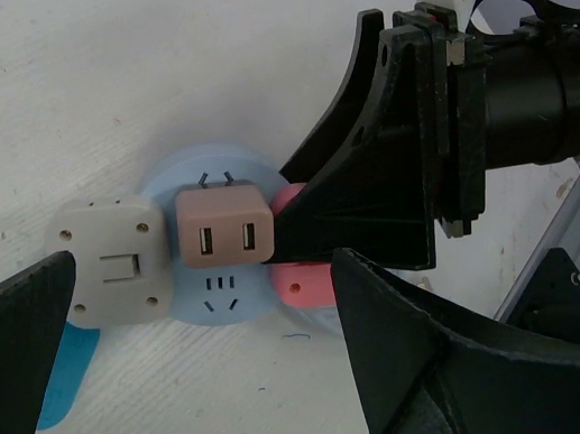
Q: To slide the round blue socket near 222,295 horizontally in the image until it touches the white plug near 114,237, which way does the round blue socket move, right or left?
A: Left.
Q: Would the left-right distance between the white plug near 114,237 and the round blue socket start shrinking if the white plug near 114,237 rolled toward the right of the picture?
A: Yes.
